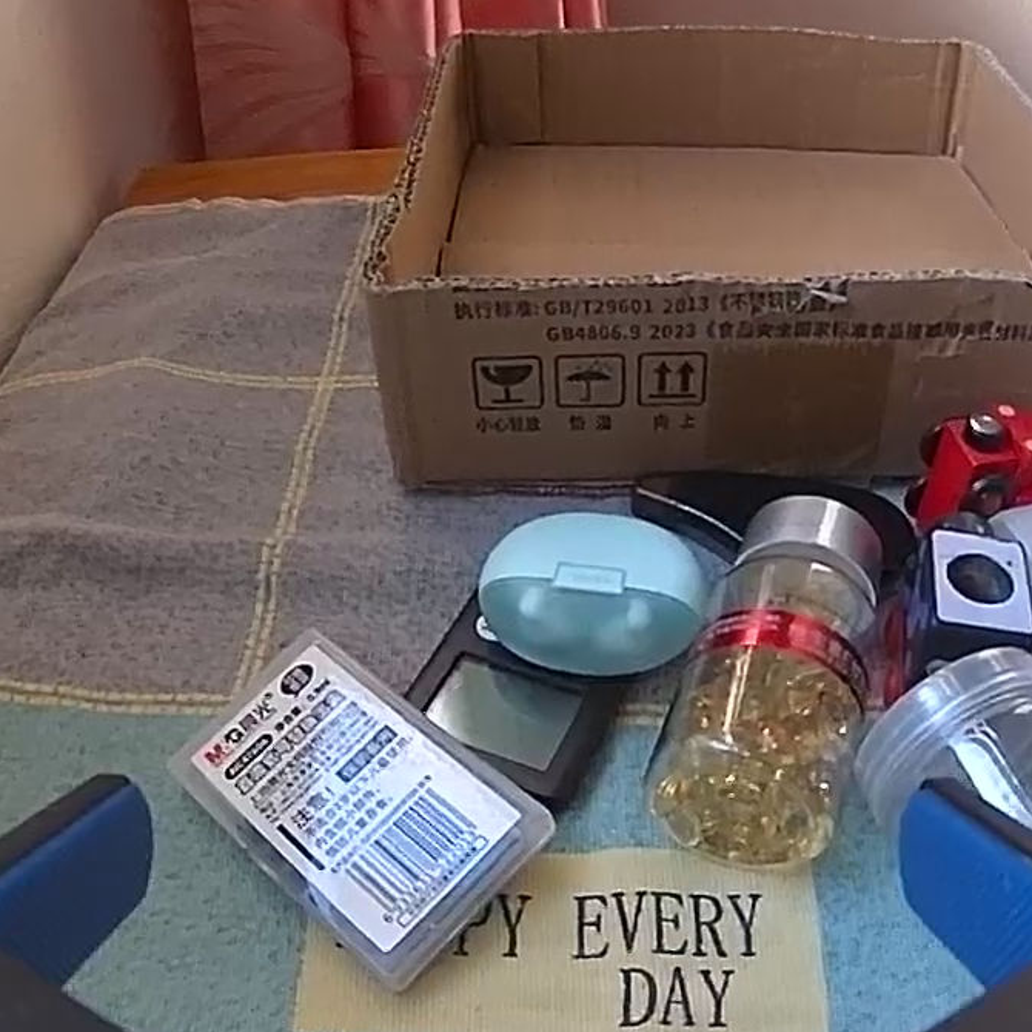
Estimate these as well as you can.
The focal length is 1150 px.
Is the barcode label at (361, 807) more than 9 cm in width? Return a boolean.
false
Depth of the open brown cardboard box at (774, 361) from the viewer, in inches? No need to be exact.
13 in
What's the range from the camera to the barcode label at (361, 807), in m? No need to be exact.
0.26 m
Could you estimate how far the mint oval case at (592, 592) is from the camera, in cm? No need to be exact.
29 cm
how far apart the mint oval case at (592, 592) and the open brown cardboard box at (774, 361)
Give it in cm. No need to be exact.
9 cm
